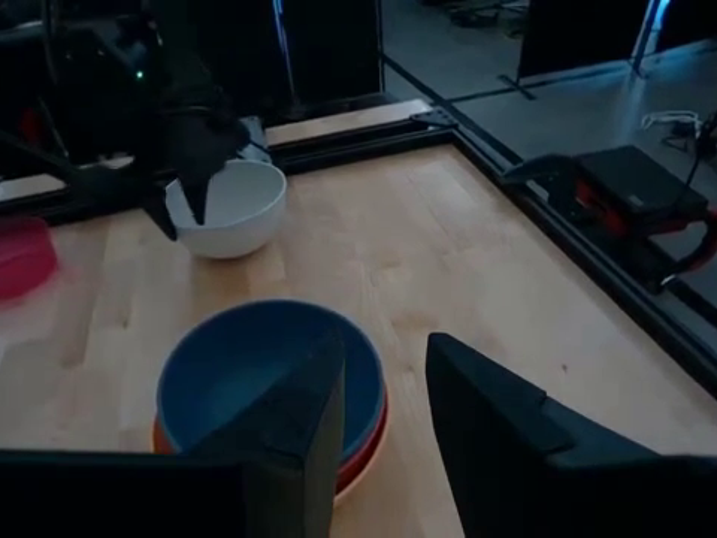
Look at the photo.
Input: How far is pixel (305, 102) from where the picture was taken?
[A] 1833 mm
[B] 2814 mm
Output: [B] 2814 mm
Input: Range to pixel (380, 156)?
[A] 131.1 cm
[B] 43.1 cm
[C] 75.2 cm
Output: [C] 75.2 cm
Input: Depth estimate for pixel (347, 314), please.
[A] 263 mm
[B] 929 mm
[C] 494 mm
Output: [C] 494 mm
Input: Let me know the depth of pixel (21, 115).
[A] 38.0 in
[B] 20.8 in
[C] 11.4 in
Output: [A] 38.0 in
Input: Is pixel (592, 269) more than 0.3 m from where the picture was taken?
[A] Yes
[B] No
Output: [A] Yes
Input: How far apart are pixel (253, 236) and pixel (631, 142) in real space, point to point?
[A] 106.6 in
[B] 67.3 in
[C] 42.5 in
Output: [A] 106.6 in
